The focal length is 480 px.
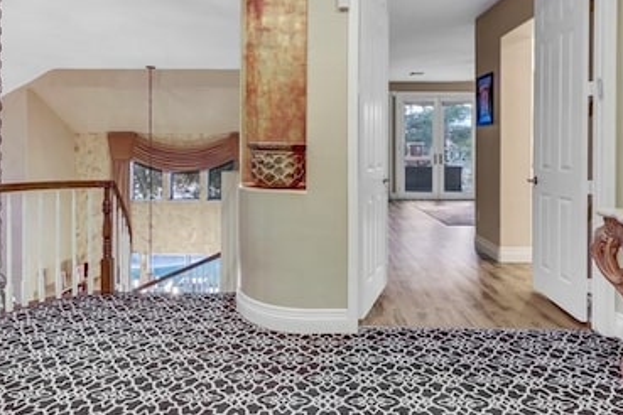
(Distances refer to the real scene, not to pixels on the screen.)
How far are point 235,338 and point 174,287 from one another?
5182 millimetres

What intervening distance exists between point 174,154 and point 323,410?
7.15 m

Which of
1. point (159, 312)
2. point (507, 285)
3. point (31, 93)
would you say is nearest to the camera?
point (159, 312)

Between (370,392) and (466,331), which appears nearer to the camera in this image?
(370,392)

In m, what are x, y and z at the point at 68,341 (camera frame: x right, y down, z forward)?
(-1.39, 0.75, 2.81)

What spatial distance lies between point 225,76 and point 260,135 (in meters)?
4.34

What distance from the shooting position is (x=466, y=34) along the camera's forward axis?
19.3ft

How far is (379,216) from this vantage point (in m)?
3.50

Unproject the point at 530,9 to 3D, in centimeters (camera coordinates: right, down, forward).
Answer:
(185, -168, 389)

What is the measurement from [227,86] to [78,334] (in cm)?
510

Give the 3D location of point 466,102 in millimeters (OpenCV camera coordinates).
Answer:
(3390, -2339, 10275)

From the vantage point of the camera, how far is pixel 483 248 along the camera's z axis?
530 cm

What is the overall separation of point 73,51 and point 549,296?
5932 mm

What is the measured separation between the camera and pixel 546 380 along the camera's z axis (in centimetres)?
240

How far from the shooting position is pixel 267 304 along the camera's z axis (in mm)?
3037

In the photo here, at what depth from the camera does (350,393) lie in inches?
88.7

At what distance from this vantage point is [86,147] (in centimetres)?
854

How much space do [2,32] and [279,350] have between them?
490cm

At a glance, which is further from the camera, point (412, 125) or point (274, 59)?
point (412, 125)

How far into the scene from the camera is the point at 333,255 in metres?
2.95

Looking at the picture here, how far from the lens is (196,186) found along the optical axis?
938 cm

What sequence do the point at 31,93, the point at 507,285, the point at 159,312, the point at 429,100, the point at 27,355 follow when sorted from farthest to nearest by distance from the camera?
1. the point at 429,100
2. the point at 31,93
3. the point at 507,285
4. the point at 159,312
5. the point at 27,355

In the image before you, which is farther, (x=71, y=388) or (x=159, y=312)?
(x=159, y=312)
